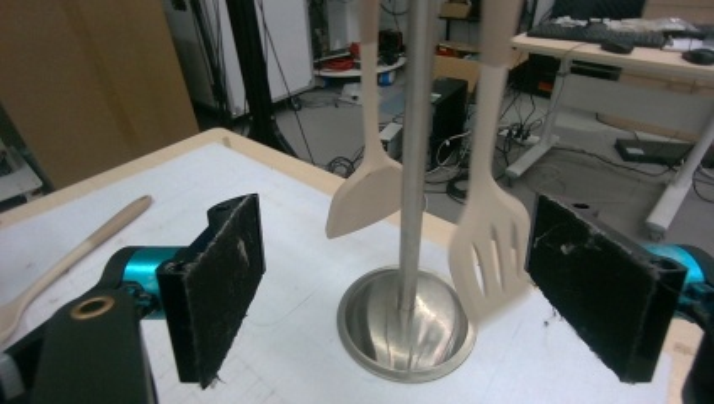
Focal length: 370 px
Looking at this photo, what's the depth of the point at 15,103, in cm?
148.5 centimetres or so.
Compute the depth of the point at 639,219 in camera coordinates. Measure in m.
Maybe 1.461 metres.
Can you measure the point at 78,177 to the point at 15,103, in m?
It's about 0.383 metres.
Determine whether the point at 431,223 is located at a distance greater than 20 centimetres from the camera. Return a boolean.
True
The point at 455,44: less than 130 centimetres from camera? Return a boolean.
False
